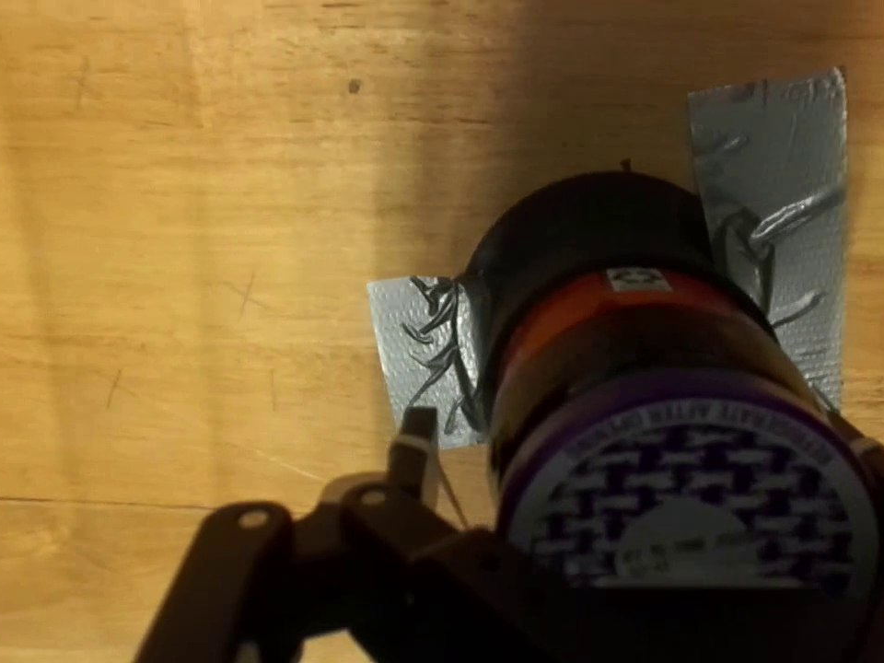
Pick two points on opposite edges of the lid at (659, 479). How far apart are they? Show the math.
Physical span: about 6.0 cm
Opposite edges: (509, 474), (867, 487)
Span in the image = sqrt((867 - 509)^2 + (487 - 474)^2) = 358 px
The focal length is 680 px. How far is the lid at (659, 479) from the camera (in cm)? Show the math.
Distance from the camera = focal length * physical span / span in the image = 680 * 6.0 / 358 = 11.4 cm
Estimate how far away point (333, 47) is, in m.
0.21
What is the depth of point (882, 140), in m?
0.22
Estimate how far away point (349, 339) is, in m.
0.25
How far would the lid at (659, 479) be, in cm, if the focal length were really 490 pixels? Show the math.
Distance from the camera = focal length * physical span / span in the image = 490 * 6.0 / 358 = 8.2 cm
